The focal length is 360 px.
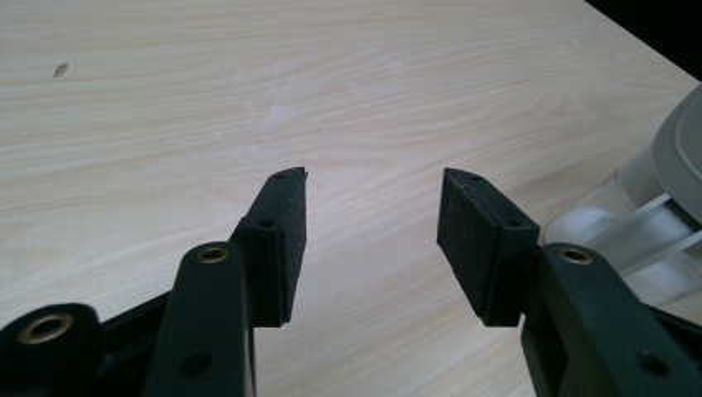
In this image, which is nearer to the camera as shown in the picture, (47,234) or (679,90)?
(47,234)

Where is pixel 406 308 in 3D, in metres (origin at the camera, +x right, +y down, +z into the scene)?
(0.031, 0.061, 0.196)

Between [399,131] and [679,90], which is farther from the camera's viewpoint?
[679,90]

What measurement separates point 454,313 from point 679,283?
0.357 ft

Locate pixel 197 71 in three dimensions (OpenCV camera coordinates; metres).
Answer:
(-0.114, -0.095, 0.268)

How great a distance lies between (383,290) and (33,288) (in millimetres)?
166

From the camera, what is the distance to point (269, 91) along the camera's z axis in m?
0.272

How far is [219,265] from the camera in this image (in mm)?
71

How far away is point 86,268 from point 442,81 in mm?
305

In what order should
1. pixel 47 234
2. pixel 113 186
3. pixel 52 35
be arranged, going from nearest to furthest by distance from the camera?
pixel 47 234, pixel 113 186, pixel 52 35

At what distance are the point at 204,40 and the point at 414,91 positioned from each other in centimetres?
18.1

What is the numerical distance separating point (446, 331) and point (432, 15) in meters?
0.361

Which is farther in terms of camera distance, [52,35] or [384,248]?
[52,35]

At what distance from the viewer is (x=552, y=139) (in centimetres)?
32.3

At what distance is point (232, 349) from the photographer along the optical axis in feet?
0.169

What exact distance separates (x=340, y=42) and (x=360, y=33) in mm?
30

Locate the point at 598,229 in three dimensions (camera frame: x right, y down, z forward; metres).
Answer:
(0.139, 0.018, 0.198)

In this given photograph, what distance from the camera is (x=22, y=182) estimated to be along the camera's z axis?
18.8cm

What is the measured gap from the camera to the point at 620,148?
341mm

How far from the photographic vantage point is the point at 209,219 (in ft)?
0.656

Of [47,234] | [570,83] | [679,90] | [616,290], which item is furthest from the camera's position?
[679,90]

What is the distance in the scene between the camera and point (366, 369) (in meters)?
0.173

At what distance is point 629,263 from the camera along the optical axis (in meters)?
0.163
